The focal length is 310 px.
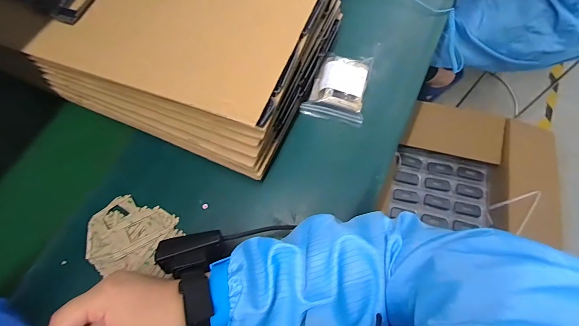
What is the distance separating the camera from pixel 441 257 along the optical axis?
0.878 ft

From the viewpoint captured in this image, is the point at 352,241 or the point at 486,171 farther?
the point at 486,171

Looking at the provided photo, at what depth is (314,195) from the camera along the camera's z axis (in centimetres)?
43.0

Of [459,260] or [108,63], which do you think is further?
[108,63]

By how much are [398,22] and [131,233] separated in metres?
0.511

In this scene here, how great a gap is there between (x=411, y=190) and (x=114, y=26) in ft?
2.936

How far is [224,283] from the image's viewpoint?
301 millimetres

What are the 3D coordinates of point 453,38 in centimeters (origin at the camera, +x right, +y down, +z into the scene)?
(44.3, -33.5, 84.5)

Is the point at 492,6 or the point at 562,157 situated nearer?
the point at 492,6

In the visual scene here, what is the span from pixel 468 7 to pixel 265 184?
2.461 feet

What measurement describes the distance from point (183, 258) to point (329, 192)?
204 mm

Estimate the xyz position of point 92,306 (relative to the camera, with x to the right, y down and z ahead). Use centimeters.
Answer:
(-17.0, 12.3, 27.0)

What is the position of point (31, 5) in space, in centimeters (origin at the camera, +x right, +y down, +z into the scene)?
(-32.1, -19.6, 38.9)

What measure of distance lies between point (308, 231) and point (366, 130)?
18.6cm

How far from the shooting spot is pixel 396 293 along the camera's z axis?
302 mm

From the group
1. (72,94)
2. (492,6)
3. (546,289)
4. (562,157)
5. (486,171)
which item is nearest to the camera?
(546,289)

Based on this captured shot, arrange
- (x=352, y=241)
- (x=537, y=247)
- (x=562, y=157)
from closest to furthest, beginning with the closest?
(x=537, y=247), (x=352, y=241), (x=562, y=157)

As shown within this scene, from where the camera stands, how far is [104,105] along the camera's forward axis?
419 millimetres

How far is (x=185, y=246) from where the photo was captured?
332 millimetres

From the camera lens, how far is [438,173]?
39.22 inches

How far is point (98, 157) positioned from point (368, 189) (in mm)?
469

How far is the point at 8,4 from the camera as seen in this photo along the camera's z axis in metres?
0.389

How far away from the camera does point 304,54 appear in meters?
0.405
